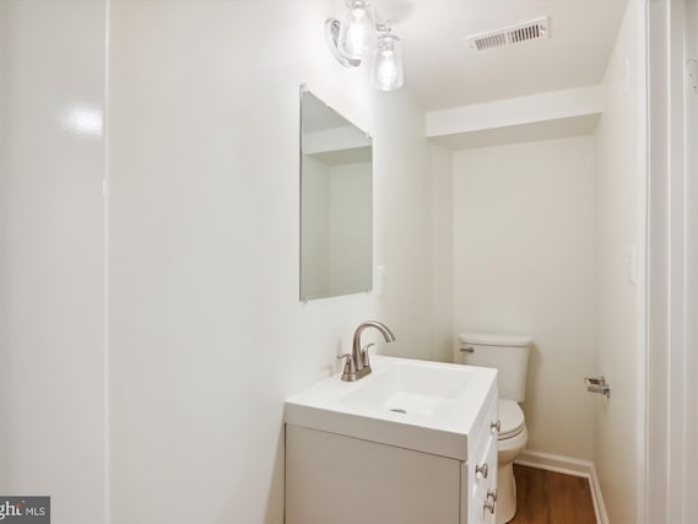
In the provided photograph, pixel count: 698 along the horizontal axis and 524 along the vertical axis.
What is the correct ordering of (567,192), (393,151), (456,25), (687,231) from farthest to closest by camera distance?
(567,192)
(393,151)
(456,25)
(687,231)

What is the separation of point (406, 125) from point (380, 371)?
1408 mm

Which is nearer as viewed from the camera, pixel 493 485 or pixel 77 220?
pixel 77 220

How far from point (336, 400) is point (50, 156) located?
0.93m

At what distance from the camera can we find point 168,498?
2.58ft

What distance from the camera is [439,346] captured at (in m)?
2.54

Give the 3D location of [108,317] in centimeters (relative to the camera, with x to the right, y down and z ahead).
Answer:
(-42, 10, 67)

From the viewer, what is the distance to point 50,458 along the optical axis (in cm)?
56

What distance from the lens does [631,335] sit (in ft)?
4.50

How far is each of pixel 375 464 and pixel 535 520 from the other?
1498 millimetres

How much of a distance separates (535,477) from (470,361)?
79 centimetres

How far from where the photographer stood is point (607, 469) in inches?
71.6

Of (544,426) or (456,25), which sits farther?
(544,426)

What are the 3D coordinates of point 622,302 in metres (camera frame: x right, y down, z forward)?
(1.12, 0.17, 1.53)

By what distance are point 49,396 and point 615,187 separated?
2076mm

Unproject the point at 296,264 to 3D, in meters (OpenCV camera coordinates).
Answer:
(-0.17, 0.01, 1.25)

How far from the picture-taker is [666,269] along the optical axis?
45.0 inches

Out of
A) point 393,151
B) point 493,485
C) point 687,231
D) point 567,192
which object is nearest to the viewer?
point 687,231

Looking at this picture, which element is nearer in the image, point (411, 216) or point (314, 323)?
point (314, 323)

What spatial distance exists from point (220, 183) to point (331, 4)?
980mm

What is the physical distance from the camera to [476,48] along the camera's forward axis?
1780mm

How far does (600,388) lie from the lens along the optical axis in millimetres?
1754

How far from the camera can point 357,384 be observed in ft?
4.35
